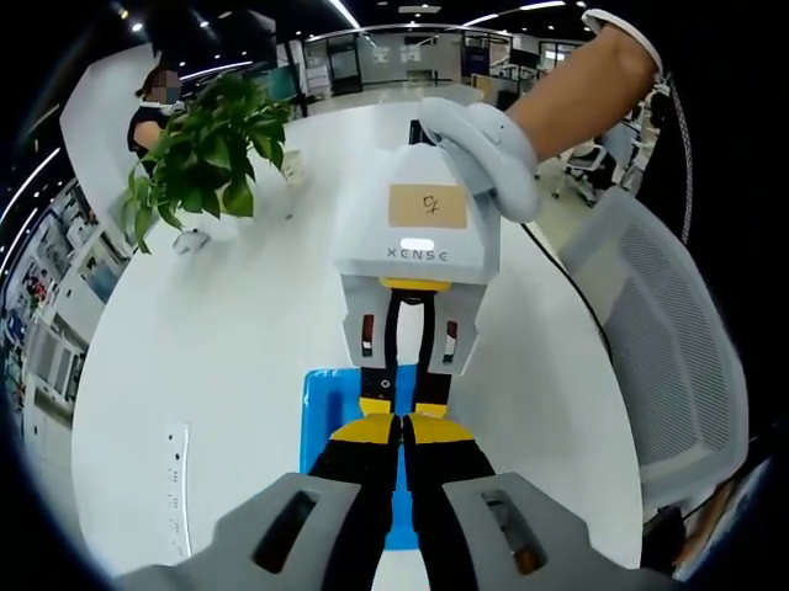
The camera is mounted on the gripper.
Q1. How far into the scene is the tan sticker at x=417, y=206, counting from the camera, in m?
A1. 0.087 m

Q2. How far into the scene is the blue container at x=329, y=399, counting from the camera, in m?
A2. 0.257 m

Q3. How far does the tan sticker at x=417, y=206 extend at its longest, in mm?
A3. 27 mm

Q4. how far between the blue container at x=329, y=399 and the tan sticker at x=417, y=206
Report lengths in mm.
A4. 236 mm

